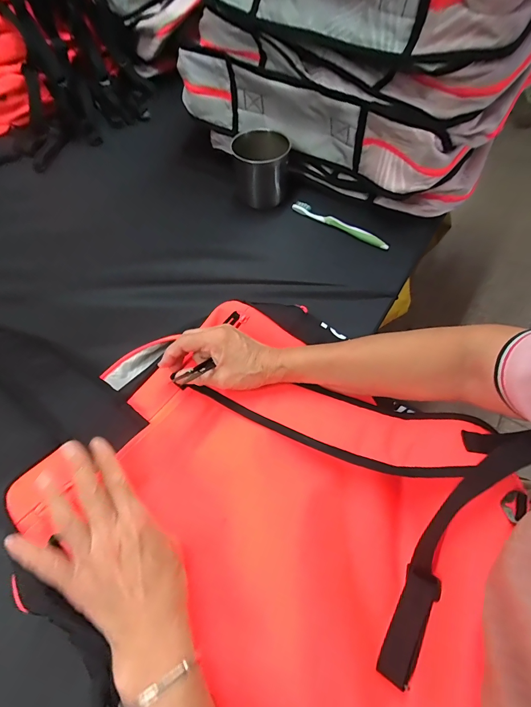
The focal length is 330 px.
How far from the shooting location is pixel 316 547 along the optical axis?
13.64 inches

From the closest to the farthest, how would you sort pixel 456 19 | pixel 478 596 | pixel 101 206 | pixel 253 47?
pixel 478 596, pixel 456 19, pixel 253 47, pixel 101 206

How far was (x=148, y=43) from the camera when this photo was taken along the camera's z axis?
31.63 inches

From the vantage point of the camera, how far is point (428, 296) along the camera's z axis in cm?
138.9

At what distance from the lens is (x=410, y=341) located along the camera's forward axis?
14.04 inches

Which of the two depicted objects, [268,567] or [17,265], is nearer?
[268,567]

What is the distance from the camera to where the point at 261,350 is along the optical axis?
1.288 feet

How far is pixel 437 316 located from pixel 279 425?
130.4cm

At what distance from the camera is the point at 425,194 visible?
56.0 cm

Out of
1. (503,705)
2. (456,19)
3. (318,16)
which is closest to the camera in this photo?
(503,705)

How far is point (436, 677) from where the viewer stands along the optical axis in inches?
11.42

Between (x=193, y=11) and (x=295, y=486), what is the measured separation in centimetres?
89.4

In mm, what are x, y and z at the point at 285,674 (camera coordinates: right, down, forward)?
(17, 271, 283)

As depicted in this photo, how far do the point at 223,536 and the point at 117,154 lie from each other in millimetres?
777

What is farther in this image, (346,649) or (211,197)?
(211,197)

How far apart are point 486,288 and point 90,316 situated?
1.494 metres

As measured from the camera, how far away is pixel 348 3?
0.447 metres

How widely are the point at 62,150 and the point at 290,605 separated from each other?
0.910 meters

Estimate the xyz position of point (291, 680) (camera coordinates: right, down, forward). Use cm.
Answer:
(2.2, 27.5, 28.1)

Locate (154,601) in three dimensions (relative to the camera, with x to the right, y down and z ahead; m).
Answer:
(-0.083, 0.185, 0.249)

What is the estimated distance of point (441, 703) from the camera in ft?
0.922

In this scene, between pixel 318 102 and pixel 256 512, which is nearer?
pixel 256 512

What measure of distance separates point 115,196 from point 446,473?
744mm
